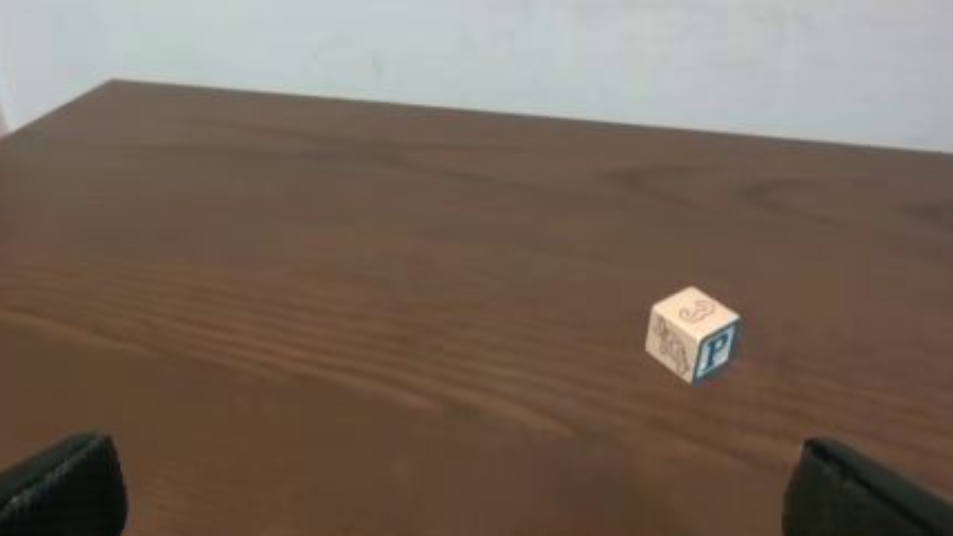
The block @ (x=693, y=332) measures 4.8 cm across.
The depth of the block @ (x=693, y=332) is 33.9 cm.
